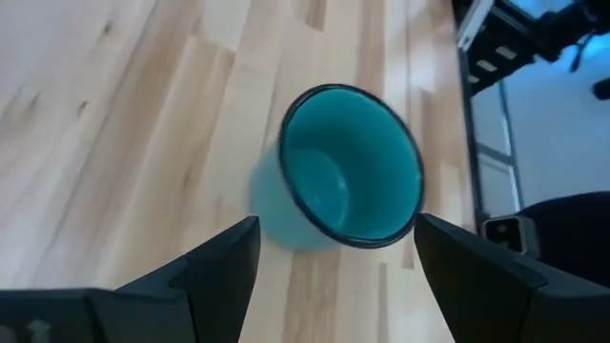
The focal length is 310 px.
> What's the z-distance of the spot at <327, 214> from the camera? No need to be exact.
280 millimeters
> How far does the camera sit from the spot at <510, 273>? No need to be exact.
63 millimeters
> Say how far the spot at <327, 214> is from the spot at <13, 120>. No need to be exact.
240 millimeters
> Between the spot at <294, 39> and the spot at <30, 26>, which is further from where the shot was taken?
the spot at <294, 39>
> What's the distance from my viewpoint to the spot at <24, 152>? No need to be exact.
203 millimeters
> Tell me the distance from the viewpoint to the spot at <281, 134>. No need to be exact.
181 millimeters
> Estimate depth: the spot at <13, 120>. No need to be exact.
206 millimeters
